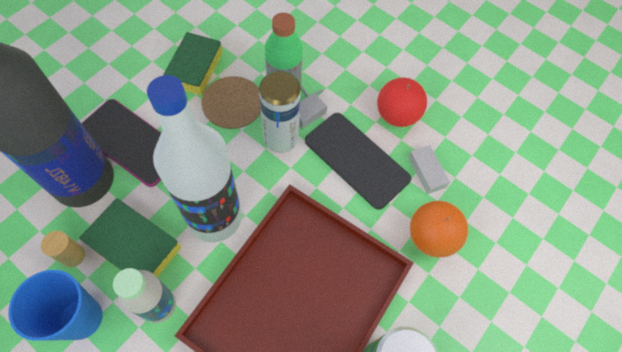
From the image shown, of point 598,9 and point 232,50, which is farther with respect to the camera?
point 598,9

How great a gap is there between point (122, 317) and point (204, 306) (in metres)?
0.105

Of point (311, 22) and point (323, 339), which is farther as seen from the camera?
point (311, 22)

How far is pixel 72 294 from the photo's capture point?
58.8 centimetres

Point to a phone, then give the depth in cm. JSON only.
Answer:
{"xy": [125, 139], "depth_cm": 70.2}

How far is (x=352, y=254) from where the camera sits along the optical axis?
649mm

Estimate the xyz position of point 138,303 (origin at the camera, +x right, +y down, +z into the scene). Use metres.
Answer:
(-0.185, 0.138, 0.513)

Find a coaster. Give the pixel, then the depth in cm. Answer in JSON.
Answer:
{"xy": [232, 103], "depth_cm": 74.2}

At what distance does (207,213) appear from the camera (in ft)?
1.809

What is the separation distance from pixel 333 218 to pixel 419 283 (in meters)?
0.144

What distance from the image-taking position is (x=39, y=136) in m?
0.507

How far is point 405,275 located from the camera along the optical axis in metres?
0.623

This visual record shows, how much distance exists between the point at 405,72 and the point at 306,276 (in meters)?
0.379

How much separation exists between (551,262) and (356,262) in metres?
0.274

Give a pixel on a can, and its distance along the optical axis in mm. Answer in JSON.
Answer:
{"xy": [280, 110], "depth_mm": 606}

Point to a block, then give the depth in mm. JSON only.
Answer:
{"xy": [428, 169], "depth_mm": 691}

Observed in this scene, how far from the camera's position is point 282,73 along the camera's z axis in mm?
611

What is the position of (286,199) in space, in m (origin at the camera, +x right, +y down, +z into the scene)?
(-0.035, 0.033, 0.676)

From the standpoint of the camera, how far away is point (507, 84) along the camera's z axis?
787mm

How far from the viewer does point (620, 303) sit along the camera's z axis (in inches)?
25.21

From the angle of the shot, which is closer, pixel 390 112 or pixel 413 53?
pixel 390 112
